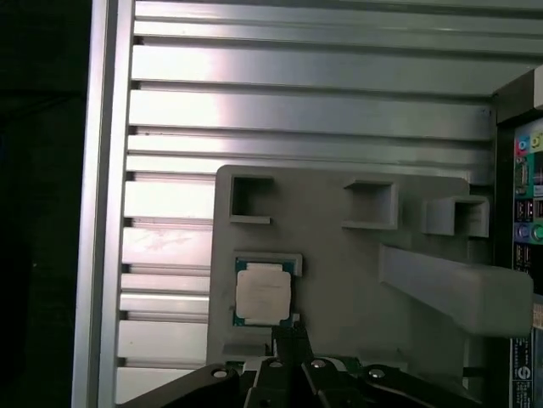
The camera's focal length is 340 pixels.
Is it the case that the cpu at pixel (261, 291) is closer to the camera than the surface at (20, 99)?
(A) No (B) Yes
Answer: (B) Yes
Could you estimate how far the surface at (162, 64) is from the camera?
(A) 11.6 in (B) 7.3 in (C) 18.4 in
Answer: (A) 11.6 in
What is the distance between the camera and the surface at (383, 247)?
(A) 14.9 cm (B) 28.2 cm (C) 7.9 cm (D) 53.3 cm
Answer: (B) 28.2 cm
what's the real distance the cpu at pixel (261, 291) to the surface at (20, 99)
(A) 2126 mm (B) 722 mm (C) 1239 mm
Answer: (C) 1239 mm
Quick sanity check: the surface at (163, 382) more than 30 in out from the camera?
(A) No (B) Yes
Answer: (A) No
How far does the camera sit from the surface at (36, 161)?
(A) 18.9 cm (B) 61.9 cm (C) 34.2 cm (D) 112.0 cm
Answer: (D) 112.0 cm
